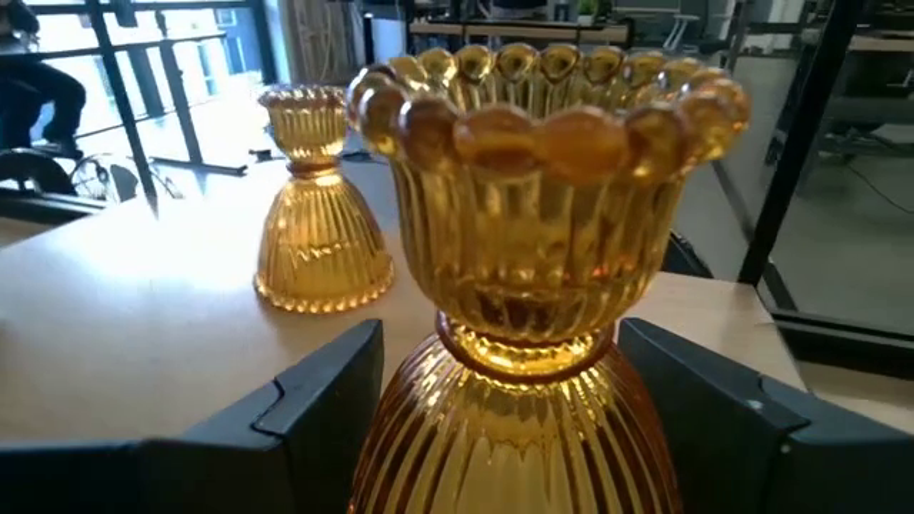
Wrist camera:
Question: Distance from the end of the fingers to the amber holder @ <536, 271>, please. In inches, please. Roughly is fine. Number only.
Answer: 2

